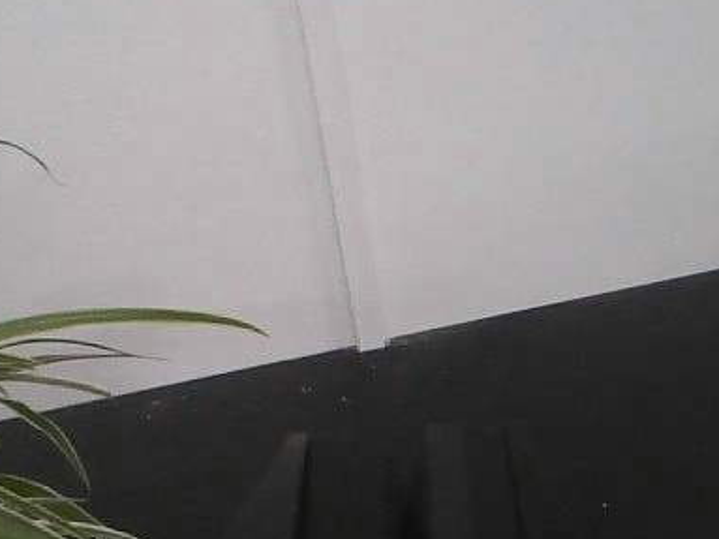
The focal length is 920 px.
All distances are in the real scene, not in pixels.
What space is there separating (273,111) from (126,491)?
314mm

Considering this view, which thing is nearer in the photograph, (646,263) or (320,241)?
(320,241)

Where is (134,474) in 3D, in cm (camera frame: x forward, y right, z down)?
(71.7, -17.1, 15.7)

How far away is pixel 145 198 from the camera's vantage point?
2.493 feet

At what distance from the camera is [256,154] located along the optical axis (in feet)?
2.492

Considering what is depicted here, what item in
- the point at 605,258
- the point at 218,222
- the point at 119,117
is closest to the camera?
the point at 119,117

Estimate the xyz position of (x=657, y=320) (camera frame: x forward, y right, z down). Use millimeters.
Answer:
(803, 263, 45)

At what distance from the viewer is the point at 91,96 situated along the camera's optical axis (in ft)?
2.367

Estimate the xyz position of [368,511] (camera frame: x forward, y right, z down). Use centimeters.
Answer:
(9.9, 0.1, 2.6)

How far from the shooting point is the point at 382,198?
0.794 meters

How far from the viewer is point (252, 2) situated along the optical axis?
0.711 m

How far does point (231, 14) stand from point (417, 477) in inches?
25.83

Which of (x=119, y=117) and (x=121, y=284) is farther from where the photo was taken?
(x=121, y=284)

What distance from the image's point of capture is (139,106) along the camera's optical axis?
730 mm

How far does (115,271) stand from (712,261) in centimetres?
55.0

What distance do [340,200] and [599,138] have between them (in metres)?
0.236

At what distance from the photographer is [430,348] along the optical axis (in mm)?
819

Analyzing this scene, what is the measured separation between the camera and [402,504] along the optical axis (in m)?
0.101

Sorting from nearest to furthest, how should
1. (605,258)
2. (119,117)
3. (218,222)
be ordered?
(119,117) → (218,222) → (605,258)

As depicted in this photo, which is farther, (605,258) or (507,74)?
(605,258)

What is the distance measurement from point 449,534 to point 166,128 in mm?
682

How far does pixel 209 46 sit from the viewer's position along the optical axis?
28.32 inches

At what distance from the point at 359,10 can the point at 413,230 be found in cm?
19.5
